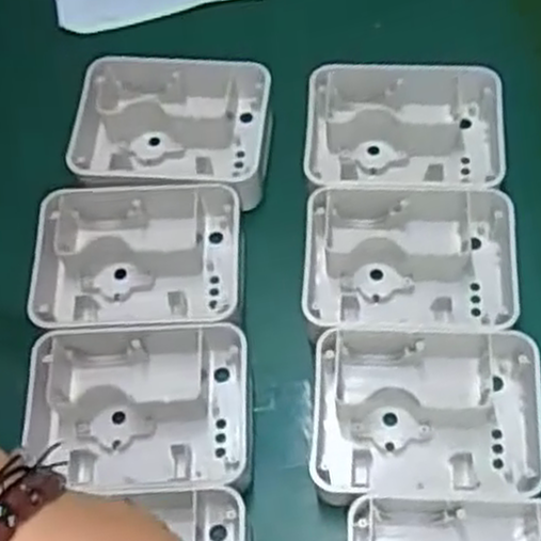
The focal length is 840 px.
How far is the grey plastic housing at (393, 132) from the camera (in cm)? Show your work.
Endpoints: (306, 124), (503, 126)
Physical size: about 13.3 cm
Apparent size = sqrt((503 - 306)^2 + (126 - 124)^2) = 197 px
Depth = focal length * physical size / apparent size = 840 * 13.3 / 197 = 56.7 cm
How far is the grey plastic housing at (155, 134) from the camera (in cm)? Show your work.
Endpoints: (70, 137), (268, 135)
Physical size: about 13.6 cm
Apparent size = sqrt((268 - 70)^2 + (137 - 135)^2) = 198 px
Depth = focal length * physical size / apparent size = 840 * 13.6 / 198 = 57.7 cm
